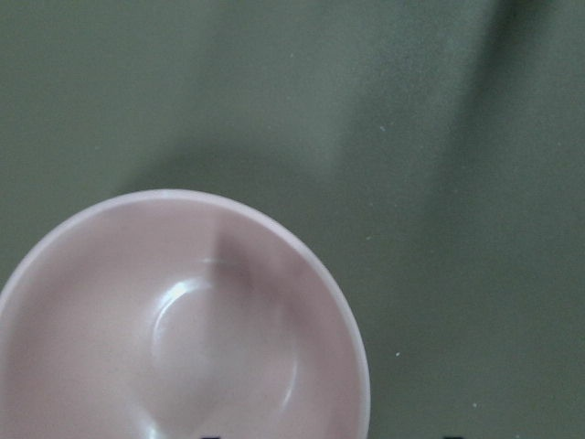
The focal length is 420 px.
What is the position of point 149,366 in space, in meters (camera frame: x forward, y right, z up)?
(0.191, -0.065, -0.067)

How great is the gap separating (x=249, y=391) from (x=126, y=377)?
55 mm

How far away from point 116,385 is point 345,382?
0.342 ft

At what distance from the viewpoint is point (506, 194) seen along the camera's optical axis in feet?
0.61

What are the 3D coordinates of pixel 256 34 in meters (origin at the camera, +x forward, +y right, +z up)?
(0.199, -0.018, 0.086)

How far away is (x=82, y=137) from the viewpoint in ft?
0.67

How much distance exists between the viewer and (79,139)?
20.4 centimetres

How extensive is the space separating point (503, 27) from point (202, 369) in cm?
20.5

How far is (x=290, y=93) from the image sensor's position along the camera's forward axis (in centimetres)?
19.7

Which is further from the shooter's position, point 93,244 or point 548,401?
point 548,401

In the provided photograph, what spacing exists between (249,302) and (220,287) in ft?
0.05

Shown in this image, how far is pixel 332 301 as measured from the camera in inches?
5.69

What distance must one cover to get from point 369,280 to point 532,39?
0.426ft

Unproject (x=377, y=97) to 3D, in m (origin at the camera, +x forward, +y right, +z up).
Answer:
(0.193, 0.038, 0.055)

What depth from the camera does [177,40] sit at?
202 millimetres

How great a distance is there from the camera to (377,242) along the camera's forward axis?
0.626ft

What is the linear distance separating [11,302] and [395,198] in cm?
15.5

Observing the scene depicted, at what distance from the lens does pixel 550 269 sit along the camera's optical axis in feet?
0.60

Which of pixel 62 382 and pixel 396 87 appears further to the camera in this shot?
pixel 396 87

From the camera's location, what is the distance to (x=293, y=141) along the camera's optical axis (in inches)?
7.70

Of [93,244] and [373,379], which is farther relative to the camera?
[373,379]
